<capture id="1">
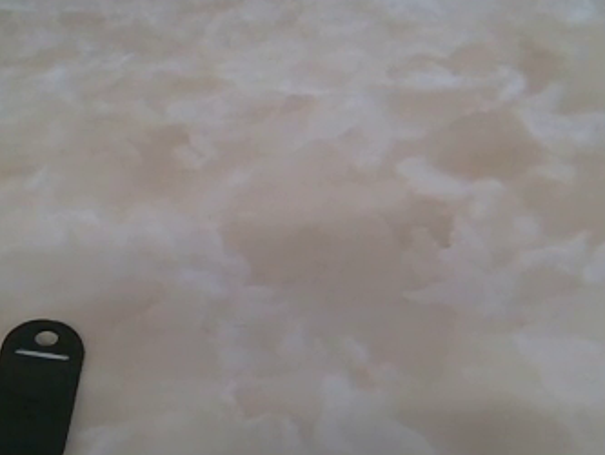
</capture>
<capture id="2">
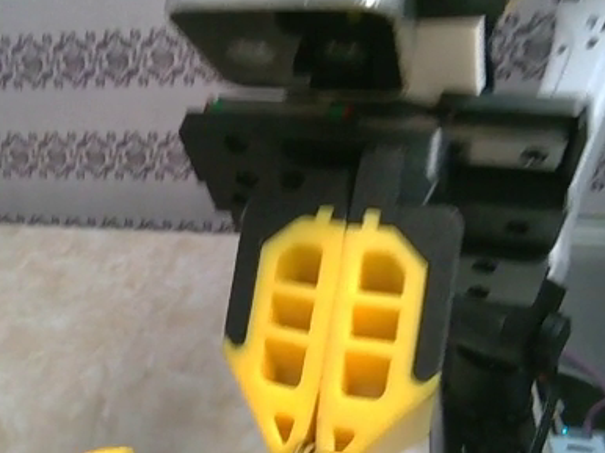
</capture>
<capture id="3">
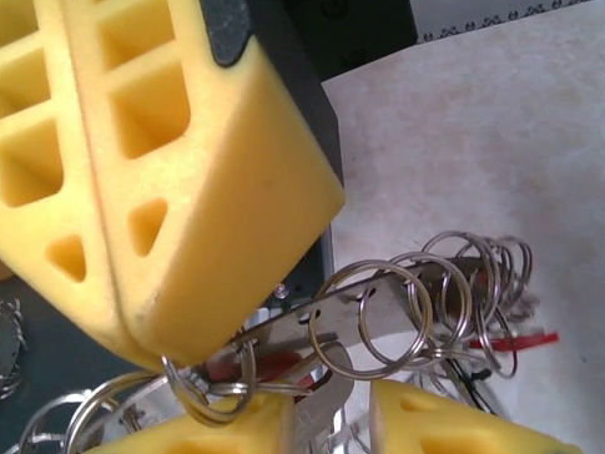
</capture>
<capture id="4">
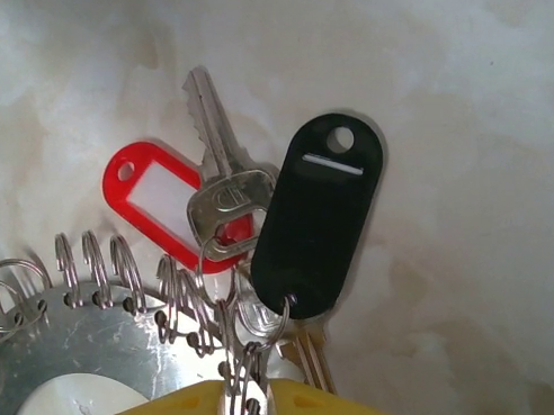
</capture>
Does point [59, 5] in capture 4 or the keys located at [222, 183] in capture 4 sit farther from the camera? Point [59, 5] in capture 4
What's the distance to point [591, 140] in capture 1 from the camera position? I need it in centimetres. 24.9 cm
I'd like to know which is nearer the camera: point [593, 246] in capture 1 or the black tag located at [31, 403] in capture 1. The black tag located at [31, 403] in capture 1
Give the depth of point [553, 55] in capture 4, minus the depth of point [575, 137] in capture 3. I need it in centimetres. -36.0 cm
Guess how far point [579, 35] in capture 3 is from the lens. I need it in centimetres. 54.1 cm
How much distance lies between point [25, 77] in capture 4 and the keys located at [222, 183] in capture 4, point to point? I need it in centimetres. 8.8 cm
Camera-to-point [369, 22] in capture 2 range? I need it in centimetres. 11.3 cm
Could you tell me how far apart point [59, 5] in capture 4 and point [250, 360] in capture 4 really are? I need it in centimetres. 13.0 cm
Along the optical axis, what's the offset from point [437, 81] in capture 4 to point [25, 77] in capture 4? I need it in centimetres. 4.7 cm
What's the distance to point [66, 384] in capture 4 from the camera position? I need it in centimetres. 13.1 cm
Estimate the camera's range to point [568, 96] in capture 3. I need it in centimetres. 49.0 cm
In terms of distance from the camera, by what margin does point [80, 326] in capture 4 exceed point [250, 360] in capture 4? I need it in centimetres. 2.1 cm
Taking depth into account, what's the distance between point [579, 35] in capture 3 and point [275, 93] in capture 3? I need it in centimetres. 61.5 cm
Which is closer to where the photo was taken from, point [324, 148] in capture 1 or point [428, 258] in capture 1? Point [428, 258] in capture 1
